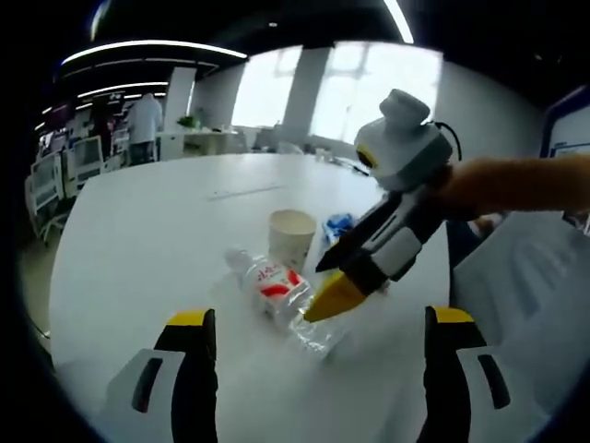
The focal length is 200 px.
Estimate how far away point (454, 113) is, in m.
1.659
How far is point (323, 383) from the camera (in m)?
0.148
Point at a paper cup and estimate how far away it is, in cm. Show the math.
Pixel: (293, 244)
Opposite edges: (269, 232), (310, 245)
Size in pixels = √((310 - 269)² + (245 - 232)²) = 43 px
Real size ≈ 5.6 cm
Distance = focal length × real size / size in pixels = 200 × 5.6 / 43 = 26.0 cm
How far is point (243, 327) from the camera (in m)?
0.188
